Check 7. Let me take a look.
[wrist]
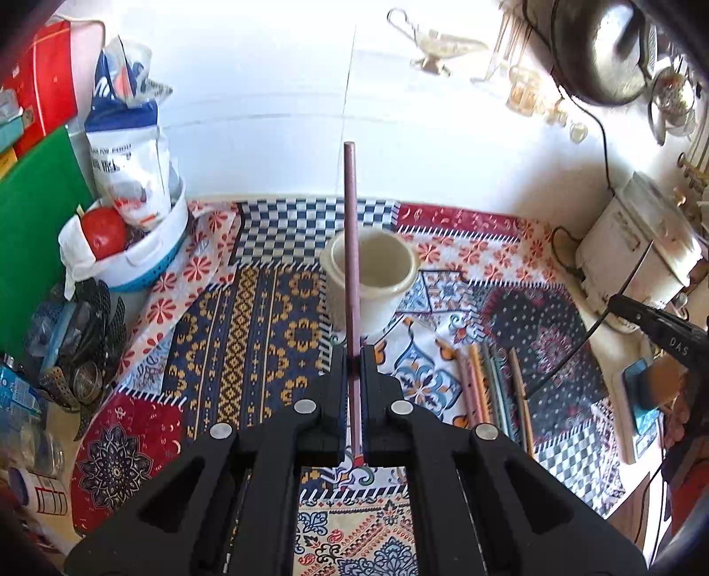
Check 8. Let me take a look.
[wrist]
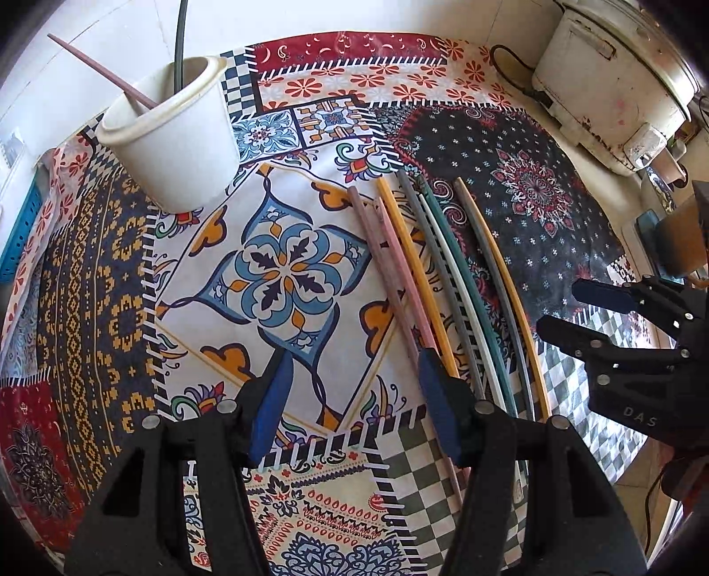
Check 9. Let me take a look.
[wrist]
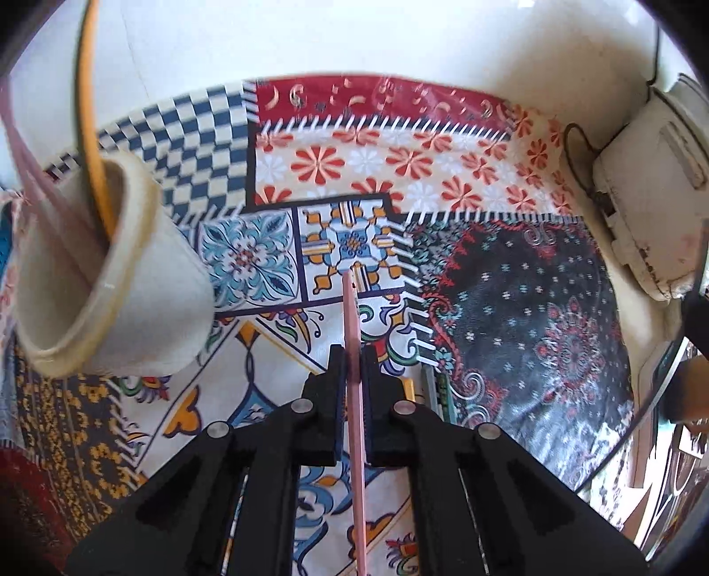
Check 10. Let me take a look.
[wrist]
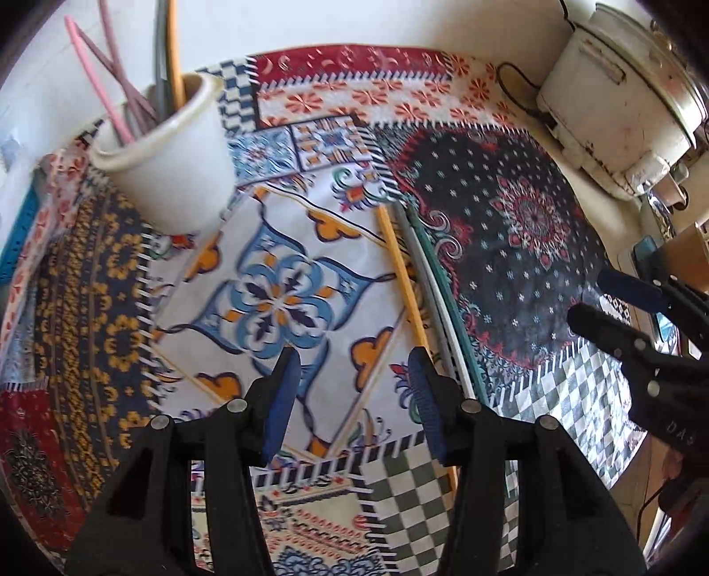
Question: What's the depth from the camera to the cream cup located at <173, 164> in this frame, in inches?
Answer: 4.5

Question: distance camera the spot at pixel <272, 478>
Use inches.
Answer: 5.0

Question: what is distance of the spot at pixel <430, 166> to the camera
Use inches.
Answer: 8.7

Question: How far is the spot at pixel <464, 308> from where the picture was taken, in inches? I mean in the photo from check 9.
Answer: 6.5

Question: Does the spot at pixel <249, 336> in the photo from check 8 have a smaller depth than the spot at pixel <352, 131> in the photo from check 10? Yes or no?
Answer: Yes.

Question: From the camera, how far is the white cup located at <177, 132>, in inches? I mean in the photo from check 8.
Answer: 4.3

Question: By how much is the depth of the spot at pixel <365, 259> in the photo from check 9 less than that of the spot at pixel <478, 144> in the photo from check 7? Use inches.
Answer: 6.3

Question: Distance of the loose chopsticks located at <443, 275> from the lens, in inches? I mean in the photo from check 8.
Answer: 6.6

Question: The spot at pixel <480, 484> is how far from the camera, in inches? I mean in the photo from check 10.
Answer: 1.7

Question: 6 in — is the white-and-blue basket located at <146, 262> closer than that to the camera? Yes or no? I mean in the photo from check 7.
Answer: No.

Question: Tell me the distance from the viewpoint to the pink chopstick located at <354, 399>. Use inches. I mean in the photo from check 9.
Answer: 4.8

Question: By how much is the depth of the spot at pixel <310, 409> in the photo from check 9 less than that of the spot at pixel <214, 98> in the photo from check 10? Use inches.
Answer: 1.3

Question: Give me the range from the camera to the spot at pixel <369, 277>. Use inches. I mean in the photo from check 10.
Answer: 7.0

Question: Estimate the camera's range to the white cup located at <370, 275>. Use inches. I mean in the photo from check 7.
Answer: 11.7

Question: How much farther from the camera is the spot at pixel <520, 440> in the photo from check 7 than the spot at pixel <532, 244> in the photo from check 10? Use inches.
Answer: 1.5

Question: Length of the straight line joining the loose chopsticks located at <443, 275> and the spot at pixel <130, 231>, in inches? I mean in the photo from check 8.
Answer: 9.6

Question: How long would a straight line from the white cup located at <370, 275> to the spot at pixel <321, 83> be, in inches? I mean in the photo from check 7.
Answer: 9.4

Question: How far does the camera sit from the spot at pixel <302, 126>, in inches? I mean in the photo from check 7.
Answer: 11.9

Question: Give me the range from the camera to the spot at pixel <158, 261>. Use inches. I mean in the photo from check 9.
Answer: 3.0

